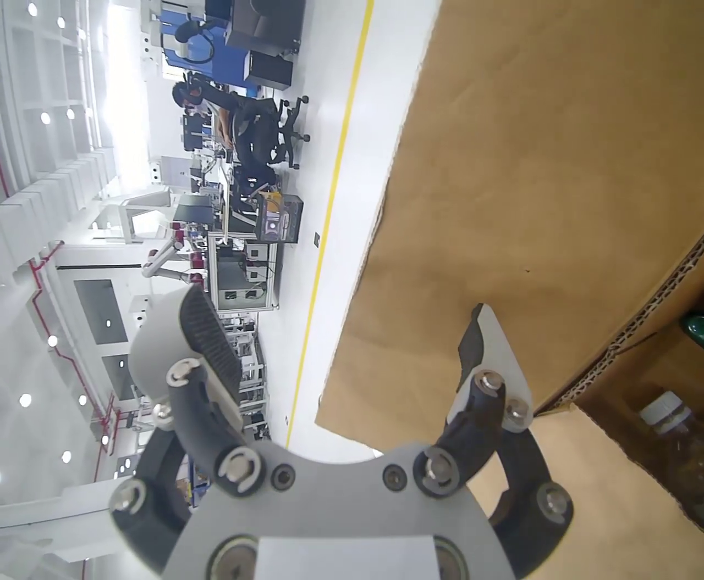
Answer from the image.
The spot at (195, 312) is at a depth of 0.10 meters.
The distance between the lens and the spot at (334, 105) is 1.91 meters.
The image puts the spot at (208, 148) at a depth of 4.12 meters.
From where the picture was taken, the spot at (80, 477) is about 4.57 meters away.
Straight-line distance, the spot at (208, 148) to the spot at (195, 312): 5.12 meters.
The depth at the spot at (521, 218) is 0.10 meters.
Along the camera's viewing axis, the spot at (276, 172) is 3.22 meters out.
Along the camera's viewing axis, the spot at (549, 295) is 0.11 meters out.
